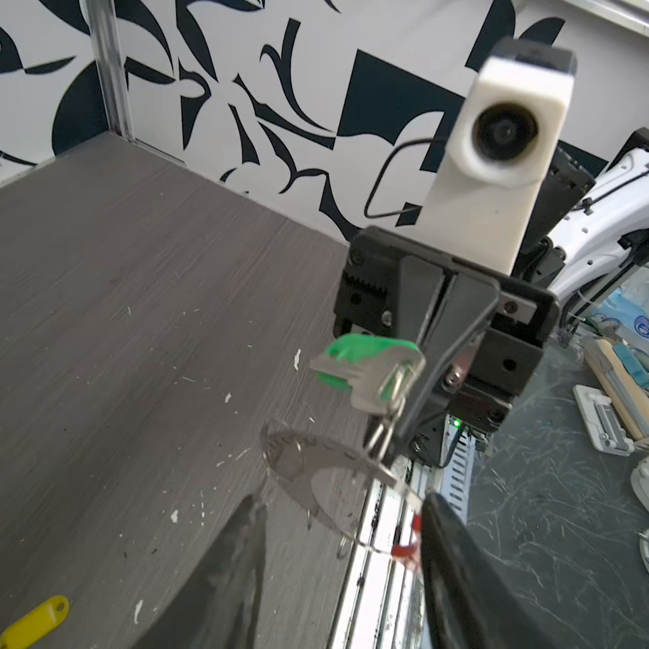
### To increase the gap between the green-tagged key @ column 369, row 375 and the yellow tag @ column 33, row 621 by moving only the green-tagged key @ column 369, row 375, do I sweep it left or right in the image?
Right

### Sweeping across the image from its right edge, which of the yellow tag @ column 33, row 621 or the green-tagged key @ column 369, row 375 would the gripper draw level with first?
The green-tagged key

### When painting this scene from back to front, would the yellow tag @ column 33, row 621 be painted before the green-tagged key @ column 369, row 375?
Yes

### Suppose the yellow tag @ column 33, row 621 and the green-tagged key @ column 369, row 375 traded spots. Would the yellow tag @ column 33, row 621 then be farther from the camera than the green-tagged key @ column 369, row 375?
No

